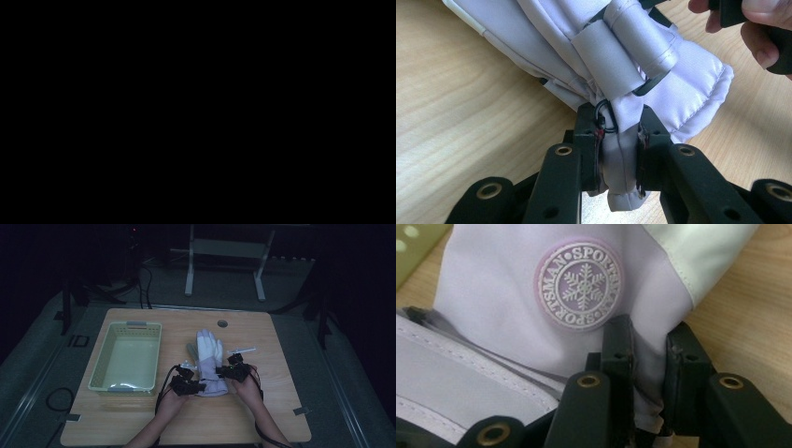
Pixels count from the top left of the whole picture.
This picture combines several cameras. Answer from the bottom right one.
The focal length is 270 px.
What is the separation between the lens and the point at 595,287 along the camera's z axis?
0.292ft

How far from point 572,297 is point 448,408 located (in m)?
0.051

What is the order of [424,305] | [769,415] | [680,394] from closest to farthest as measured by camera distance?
[769,415], [680,394], [424,305]

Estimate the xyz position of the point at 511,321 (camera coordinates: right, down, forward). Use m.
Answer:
(-0.028, -0.005, 0.095)

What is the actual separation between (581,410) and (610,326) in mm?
38

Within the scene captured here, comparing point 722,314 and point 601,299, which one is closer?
point 601,299

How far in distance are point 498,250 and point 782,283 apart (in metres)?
0.142

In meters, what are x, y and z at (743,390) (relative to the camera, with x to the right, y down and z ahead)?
(0.038, 0.014, 0.066)

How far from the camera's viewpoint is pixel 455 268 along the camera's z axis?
9.5 cm

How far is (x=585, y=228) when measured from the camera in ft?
0.275

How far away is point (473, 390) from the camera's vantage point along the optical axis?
91 mm

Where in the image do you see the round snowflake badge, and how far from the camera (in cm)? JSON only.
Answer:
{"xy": [581, 291], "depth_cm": 8.9}

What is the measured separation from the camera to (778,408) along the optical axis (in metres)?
0.121

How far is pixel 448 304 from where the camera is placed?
9.9cm

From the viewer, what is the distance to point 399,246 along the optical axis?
23.0cm

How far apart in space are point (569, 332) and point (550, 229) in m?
0.033

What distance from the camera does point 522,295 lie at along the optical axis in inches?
3.59

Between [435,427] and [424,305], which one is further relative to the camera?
[424,305]
